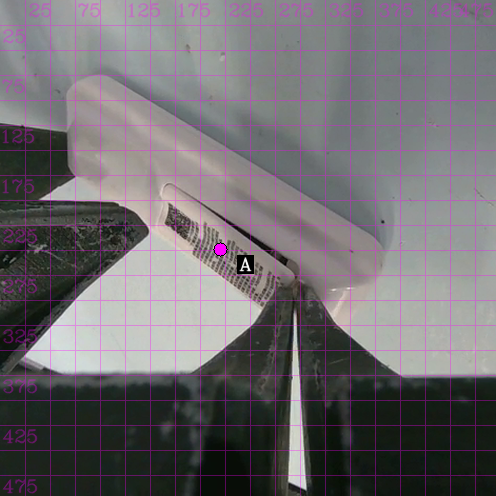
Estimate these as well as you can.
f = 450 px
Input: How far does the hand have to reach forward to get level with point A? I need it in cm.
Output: 1.5
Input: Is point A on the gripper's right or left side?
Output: left
